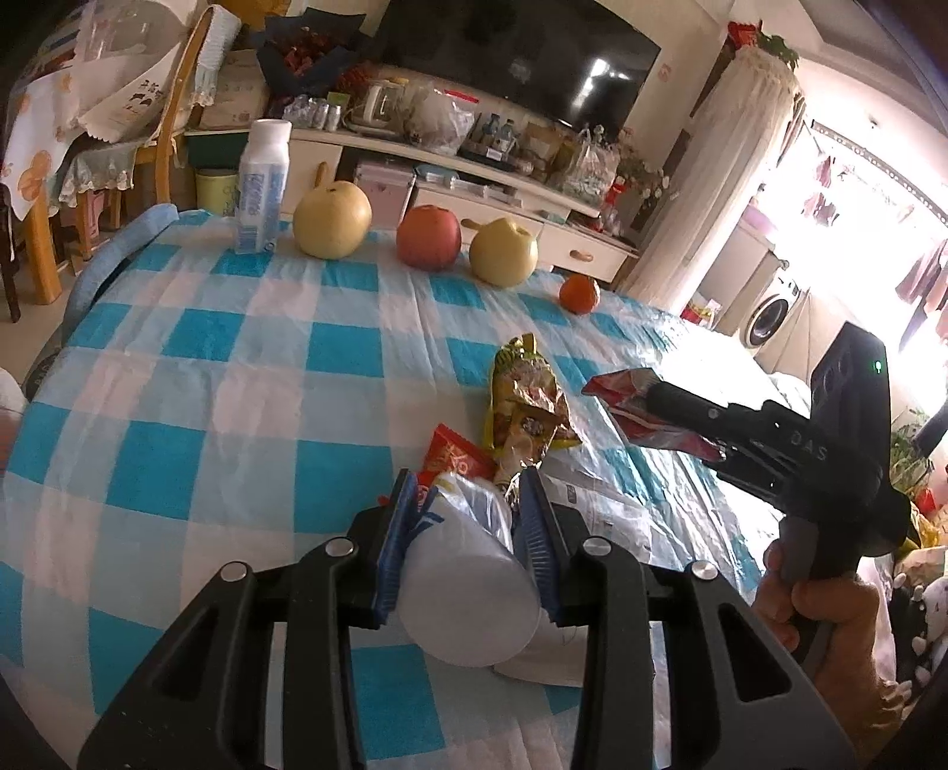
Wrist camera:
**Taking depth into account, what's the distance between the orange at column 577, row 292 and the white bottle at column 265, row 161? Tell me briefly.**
Close to 378 millimeters.

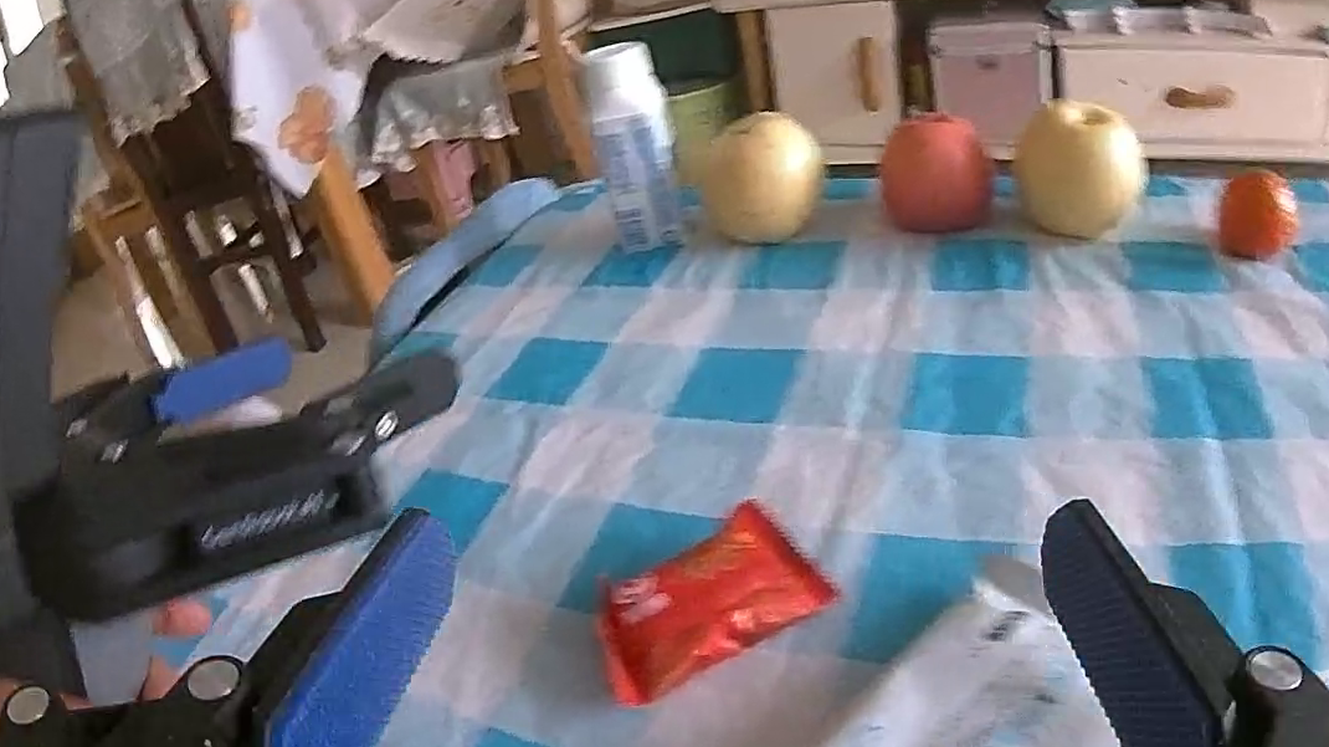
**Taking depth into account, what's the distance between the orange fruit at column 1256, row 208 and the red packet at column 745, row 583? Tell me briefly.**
Close to 341 millimeters.

